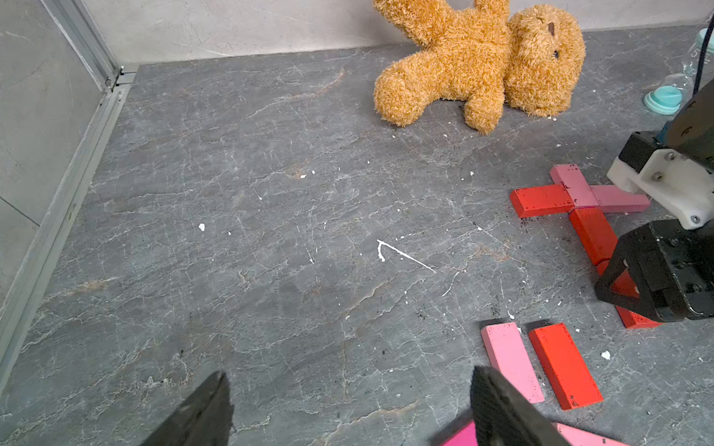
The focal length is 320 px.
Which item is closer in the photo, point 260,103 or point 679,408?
point 679,408

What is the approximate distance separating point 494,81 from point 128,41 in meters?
0.585

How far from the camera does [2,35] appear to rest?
372mm

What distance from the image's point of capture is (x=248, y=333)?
11.73 inches

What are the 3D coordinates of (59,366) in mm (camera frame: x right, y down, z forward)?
(-267, 120, 283)

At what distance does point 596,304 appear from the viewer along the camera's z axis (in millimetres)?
317

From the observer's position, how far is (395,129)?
17.39 inches

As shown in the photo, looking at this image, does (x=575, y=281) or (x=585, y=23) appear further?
(x=585, y=23)

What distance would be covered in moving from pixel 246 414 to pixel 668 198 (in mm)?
383

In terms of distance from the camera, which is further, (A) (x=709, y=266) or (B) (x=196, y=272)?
(B) (x=196, y=272)

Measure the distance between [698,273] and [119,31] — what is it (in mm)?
759

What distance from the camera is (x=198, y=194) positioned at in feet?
1.246

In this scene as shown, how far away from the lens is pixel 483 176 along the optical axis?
0.399 metres

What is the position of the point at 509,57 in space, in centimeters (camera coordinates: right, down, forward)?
(20.5, -20.9, 42.3)

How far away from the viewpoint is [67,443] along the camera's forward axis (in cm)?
25.5

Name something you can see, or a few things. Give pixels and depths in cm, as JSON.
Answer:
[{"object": "loose blocks", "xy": [567, 367], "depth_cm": 27.4}]

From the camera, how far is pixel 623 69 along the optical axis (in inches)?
20.59

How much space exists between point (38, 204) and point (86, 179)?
3.28 inches
